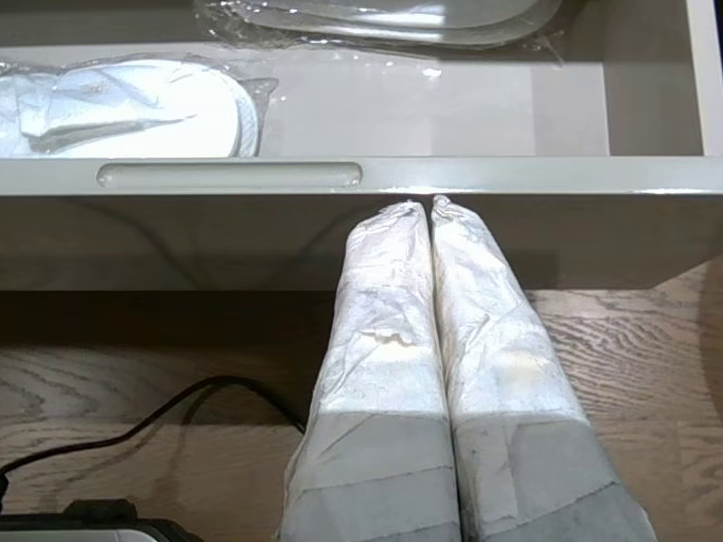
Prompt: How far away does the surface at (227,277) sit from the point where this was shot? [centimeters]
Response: 46.6 cm

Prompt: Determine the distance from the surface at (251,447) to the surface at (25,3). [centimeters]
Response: 54.8 cm

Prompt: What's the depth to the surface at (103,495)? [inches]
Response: 33.7 in

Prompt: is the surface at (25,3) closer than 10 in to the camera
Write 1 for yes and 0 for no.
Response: 0

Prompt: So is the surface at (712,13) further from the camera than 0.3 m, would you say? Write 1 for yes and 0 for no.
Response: 1

